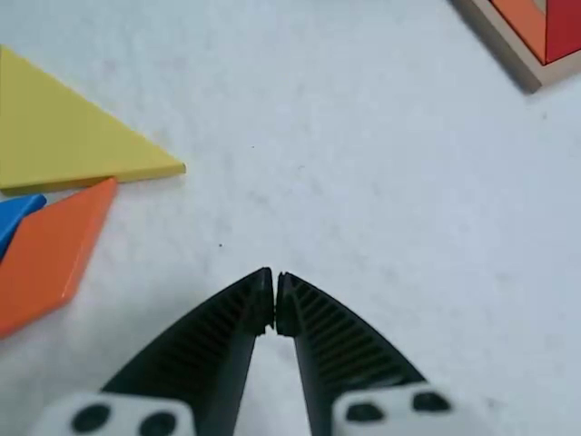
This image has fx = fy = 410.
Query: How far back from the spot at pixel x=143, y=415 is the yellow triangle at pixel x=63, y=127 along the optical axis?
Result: approx. 0.095m
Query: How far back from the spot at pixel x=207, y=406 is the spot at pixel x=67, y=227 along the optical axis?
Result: approx. 0.073m
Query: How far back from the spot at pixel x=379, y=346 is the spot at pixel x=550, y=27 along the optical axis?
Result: approx. 0.145m
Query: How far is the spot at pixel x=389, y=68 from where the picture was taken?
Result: approx. 0.212m
